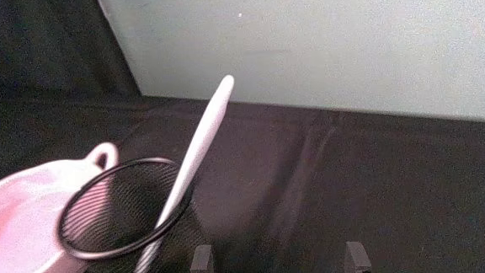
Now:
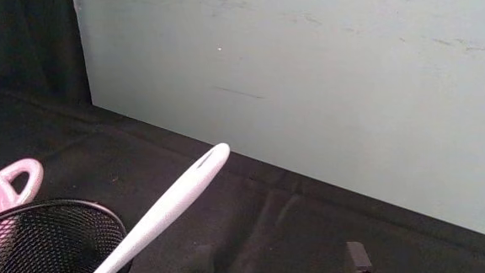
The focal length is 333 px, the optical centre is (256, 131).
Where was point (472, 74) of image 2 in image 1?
out of view
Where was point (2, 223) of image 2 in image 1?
[99, 184]
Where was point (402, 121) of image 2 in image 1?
[436, 36]
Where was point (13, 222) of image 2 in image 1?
[106, 183]
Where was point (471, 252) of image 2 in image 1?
out of view
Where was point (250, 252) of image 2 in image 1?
[299, 181]
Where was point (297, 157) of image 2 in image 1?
[339, 99]
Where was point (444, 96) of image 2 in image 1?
out of view
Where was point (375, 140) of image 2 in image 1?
[412, 62]
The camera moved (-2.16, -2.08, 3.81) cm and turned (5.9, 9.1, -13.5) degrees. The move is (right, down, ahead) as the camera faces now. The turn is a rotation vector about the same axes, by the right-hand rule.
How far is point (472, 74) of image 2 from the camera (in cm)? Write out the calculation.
In image 1: out of view, so can't triangulate
Estimated depth ≈ 56.5 cm
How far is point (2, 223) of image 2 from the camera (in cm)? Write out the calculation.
In image 1: (99, 184)
Lens distortion: small
Corrected for the turn = (99, 184) rotated by (-5.9, -9.1, 13.5) degrees = (12, 177)
Disparity in y = 177 - 223 = -46 px
Pixels from centre = 177 - 131 = 46 px
Depth = (focal length * move down - pixels from centre * move ahead) / disparity = (333 * (-2.08) - 46 * 3.81) / (-46) = (-692.64 - 175.26) / (-46) = -867.9 / (-46) = 18.9 cm
